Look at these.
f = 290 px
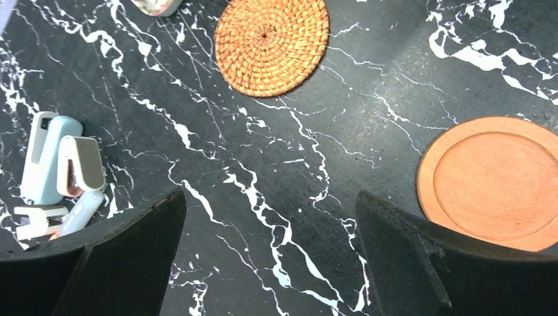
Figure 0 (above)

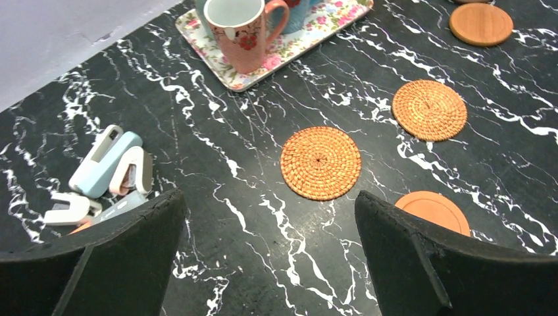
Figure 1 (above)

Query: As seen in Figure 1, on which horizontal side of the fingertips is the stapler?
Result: left
